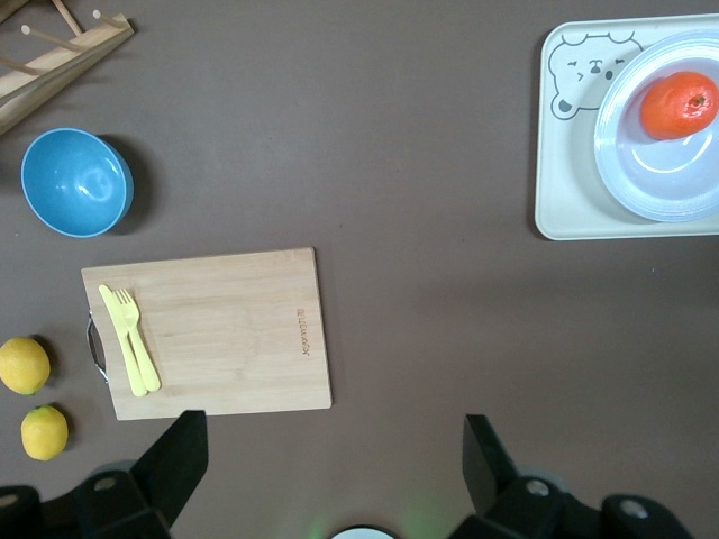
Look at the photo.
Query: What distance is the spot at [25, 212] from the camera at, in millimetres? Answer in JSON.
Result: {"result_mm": 606}
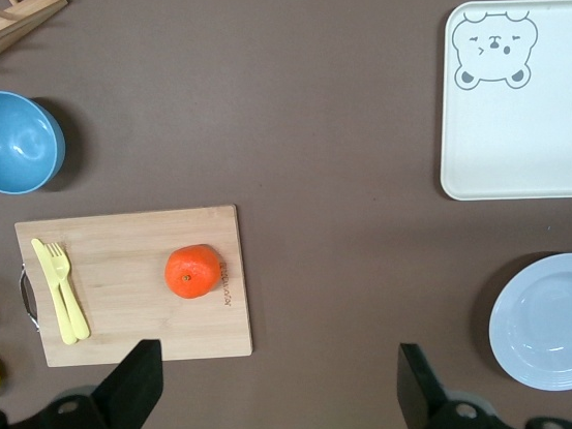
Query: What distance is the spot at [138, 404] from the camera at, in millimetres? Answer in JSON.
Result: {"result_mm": 131}
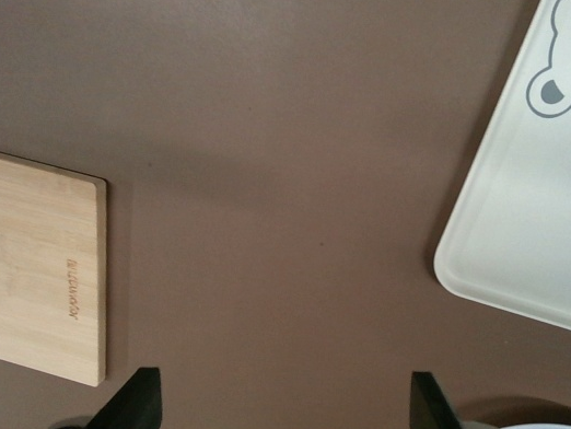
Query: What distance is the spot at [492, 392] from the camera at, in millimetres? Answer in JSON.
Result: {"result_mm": 385}
